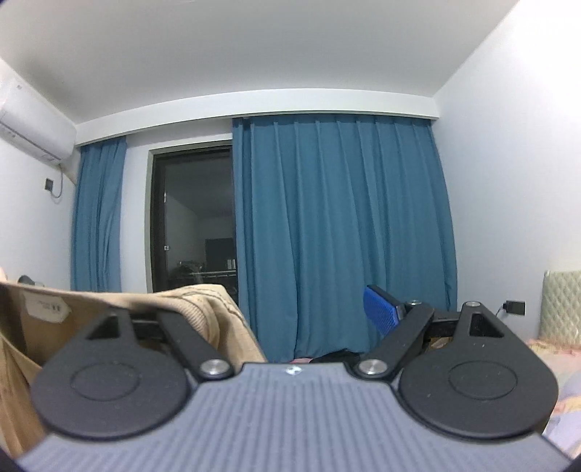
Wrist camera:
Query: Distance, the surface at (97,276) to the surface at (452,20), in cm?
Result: around 301.3 centimetres
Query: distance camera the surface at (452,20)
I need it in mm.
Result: around 1044 millimetres
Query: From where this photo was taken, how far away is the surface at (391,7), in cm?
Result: around 105.0 centimetres
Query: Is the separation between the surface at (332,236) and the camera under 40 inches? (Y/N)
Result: N
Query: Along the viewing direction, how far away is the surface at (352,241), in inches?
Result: around 72.5 inches
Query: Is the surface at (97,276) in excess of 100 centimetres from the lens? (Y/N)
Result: Y
